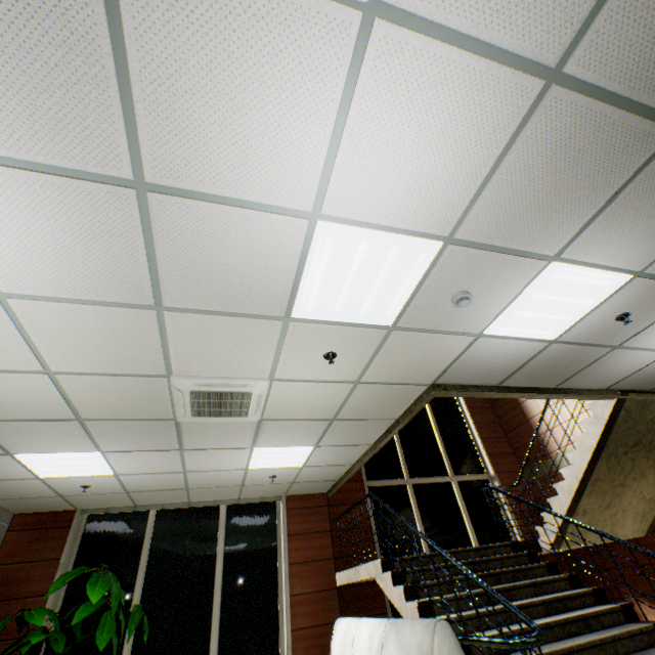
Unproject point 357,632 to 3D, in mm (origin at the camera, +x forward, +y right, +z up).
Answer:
(4625, 426, -4314)

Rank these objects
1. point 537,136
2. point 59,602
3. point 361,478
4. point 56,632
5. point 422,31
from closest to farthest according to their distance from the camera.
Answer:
point 422,31
point 537,136
point 56,632
point 59,602
point 361,478

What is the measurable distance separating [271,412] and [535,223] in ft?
11.1

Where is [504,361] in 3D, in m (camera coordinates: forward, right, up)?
(3.89, 2.10, -0.41)

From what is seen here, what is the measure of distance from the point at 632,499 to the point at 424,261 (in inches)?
280

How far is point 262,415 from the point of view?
4.21 meters

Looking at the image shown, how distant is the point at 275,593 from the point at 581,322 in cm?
711

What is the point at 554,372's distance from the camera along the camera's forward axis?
14.0 feet

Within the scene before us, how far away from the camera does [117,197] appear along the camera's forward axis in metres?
1.84

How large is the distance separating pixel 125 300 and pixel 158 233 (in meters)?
0.70

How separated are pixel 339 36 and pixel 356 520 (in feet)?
27.5

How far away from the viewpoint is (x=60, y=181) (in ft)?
5.73

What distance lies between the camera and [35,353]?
2777 mm

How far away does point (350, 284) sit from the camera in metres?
2.59

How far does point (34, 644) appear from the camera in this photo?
14.9 feet

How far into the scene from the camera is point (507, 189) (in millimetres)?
2117

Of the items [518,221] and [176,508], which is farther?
[176,508]

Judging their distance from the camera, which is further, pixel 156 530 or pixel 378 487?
pixel 378 487

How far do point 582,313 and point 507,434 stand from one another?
8252mm

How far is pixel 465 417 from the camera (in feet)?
34.3

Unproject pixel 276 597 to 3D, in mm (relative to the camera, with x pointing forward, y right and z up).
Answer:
(6418, -993, -5285)

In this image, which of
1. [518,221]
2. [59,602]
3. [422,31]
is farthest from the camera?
[59,602]
